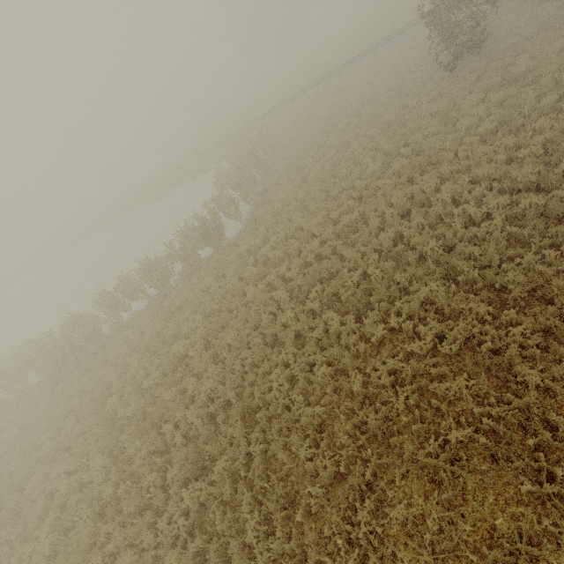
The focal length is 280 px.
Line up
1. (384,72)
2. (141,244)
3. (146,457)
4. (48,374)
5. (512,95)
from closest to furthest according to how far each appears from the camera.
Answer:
1. (146,457)
2. (512,95)
3. (48,374)
4. (384,72)
5. (141,244)

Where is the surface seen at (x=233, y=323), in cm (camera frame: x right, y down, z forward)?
(-193, 165, 1115)

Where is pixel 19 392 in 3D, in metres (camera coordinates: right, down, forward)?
(-14.56, 6.14, 15.66)

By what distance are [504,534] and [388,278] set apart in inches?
229

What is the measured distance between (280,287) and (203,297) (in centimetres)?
449

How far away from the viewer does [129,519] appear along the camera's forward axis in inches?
294

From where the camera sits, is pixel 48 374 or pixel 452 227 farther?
pixel 48 374

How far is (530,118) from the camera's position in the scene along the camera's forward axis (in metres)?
9.90

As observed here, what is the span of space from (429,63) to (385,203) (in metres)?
13.8

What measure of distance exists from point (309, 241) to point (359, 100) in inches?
565

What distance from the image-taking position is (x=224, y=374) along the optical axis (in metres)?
9.56

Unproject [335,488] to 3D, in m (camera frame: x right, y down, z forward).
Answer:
(1.15, 4.47, 6.11)

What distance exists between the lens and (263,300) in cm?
1068

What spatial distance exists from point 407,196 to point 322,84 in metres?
23.9

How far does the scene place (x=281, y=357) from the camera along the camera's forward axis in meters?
8.59

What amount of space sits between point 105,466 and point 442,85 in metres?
23.1

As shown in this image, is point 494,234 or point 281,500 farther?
point 494,234

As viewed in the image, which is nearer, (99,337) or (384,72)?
(99,337)

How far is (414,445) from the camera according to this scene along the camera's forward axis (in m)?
5.81

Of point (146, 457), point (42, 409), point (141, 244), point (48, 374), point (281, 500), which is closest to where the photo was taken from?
point (281, 500)
